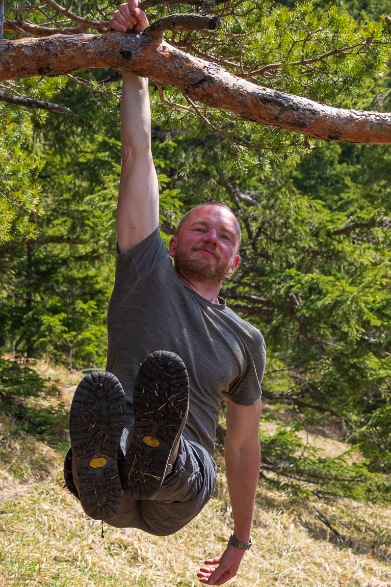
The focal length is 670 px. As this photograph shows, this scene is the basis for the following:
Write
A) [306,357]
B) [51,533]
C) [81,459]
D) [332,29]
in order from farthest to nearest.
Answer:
[306,357]
[51,533]
[332,29]
[81,459]

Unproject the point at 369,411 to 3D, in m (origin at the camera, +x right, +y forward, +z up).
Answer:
(2.99, 11.52, -2.03)

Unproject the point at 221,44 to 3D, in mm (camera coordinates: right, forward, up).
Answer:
(138, 3827, 1348)

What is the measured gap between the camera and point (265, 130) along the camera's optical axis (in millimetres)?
3911

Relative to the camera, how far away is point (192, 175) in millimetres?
9438

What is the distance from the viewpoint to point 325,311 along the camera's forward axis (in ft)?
26.5

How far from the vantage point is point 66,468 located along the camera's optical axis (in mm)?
2655

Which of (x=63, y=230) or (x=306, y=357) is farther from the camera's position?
(x=63, y=230)

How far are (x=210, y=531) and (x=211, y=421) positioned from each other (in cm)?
476

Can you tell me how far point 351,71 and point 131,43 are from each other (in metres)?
1.51

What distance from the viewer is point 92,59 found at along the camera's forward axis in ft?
8.71

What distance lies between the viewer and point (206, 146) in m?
9.17

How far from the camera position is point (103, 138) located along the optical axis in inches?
349

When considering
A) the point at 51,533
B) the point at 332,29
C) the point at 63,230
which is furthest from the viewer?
the point at 63,230

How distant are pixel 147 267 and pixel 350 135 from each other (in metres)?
0.95

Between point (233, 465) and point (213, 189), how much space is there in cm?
651

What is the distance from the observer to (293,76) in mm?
3714

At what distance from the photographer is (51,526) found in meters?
5.79

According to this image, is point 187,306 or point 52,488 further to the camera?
point 52,488

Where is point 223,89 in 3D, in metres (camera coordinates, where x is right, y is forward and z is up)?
(0.11, 2.71, 0.79)

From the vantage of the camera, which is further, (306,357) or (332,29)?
(306,357)

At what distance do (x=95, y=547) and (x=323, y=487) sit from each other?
469cm

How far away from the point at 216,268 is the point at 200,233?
179 millimetres
